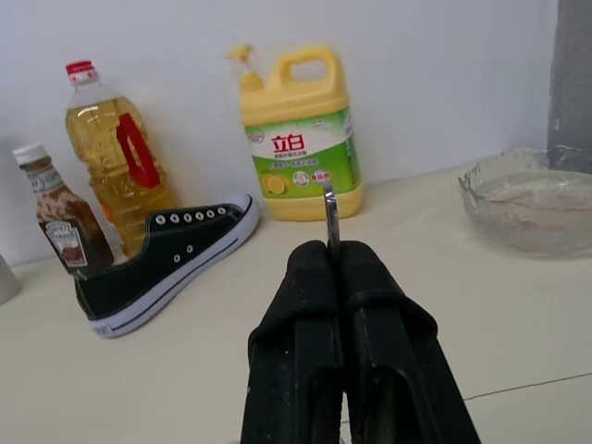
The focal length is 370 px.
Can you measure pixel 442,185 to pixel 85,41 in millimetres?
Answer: The Euclidean distance from pixel 442,185 to pixel 85,41 measures 546 mm.
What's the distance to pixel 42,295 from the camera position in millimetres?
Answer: Measured from the camera, pixel 42,295 is 503 mm away.
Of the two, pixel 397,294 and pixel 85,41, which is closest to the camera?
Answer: Looking at pixel 397,294 and pixel 85,41, what sits nearer the lens is pixel 397,294.
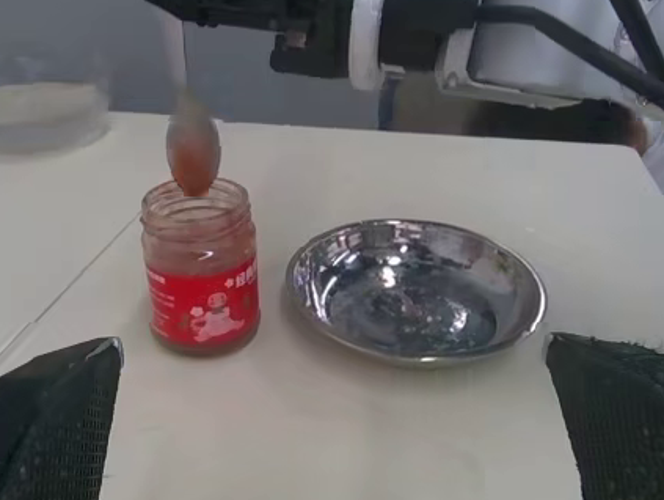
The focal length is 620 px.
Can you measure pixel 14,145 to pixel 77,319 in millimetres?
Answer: The Euclidean distance from pixel 14,145 to pixel 77,319 measures 292 mm.
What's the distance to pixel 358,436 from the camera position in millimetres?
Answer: Measured from the camera, pixel 358,436 is 276 mm away.
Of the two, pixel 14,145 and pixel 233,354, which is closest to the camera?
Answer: Looking at pixel 14,145 and pixel 233,354, what sits nearer the lens is pixel 233,354.
